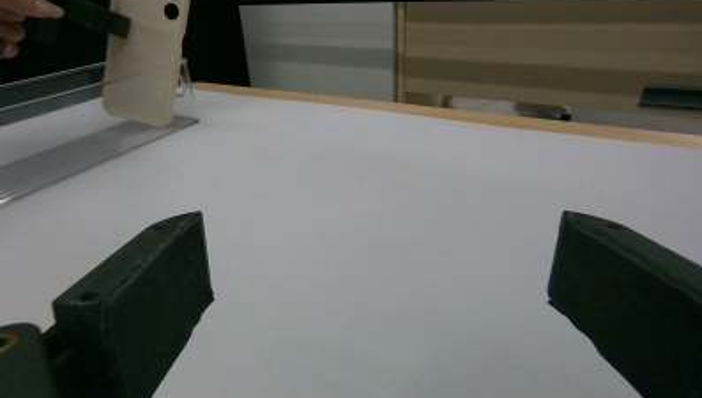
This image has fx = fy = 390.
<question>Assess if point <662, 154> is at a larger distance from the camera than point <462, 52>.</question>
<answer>no</answer>
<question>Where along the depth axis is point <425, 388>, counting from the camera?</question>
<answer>approximately 16.2 cm</answer>
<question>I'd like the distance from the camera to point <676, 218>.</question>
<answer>approximately 25.0 cm</answer>
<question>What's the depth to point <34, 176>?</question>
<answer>approximately 35.0 cm</answer>
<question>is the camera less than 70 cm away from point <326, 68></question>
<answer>no</answer>
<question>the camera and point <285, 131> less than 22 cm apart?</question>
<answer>no</answer>
